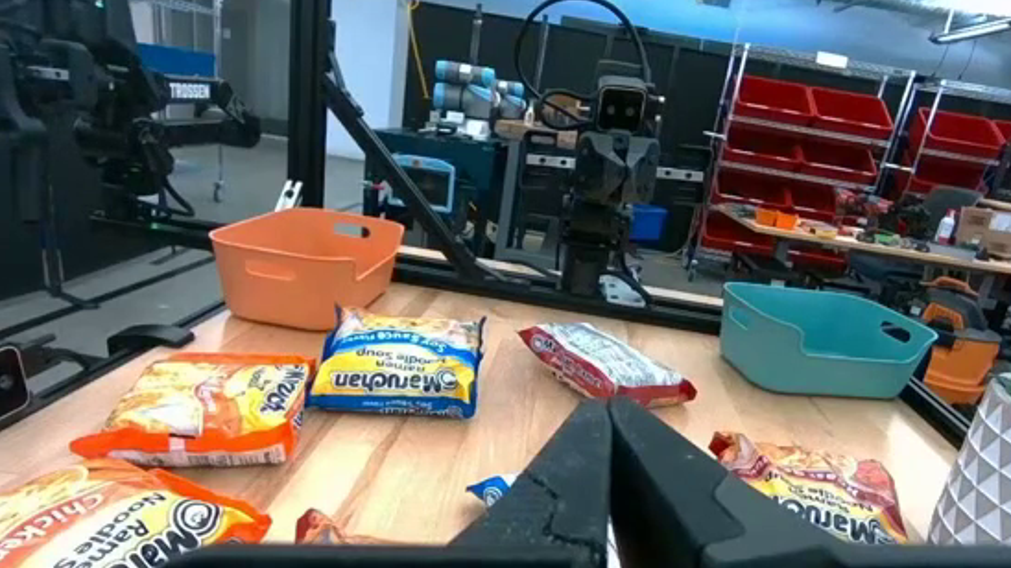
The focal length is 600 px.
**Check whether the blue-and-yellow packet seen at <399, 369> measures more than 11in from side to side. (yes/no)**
No

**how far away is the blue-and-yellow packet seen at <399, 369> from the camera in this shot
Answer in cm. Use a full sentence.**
Seen from the camera, the blue-and-yellow packet seen at <399, 369> lies at a depth of 45.1cm.

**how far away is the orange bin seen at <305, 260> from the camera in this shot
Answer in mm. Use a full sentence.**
The estimated depth of the orange bin seen at <305, 260> from the camera is 540mm.

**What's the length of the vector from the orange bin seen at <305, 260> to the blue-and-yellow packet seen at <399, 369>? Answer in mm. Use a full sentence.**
In the real scene, the orange bin seen at <305, 260> and the blue-and-yellow packet seen at <399, 369> are separated by 166mm, point to point.

